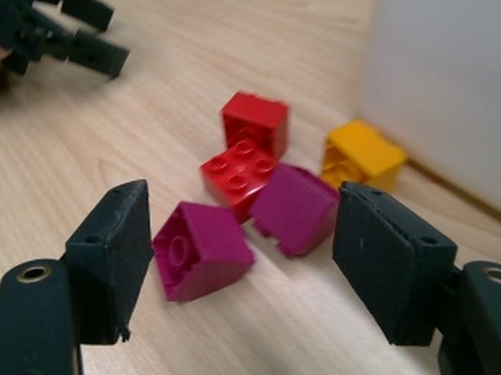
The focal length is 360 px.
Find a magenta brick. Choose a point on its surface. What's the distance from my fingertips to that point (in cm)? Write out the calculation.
Where the fingertips would meet: pixel (242, 216), depth ≈ 11.2 cm
Magenta brick: pixel (204, 256), depth ≈ 13.7 cm
Forward = object depth − fingertip depth = 13.7 − 11.2 = 2.5 cm
Right of the fingertips ≈ -1.3 cm
Down from the fingertips ≈ 1.7 cm
Total distance = √(forward² + right² + down²) = √(2.5² + (-1.3)² + 1.7²) = 3.3 cm
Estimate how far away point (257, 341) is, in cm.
14.5
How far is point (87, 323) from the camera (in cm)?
7.5
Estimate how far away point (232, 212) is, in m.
0.17
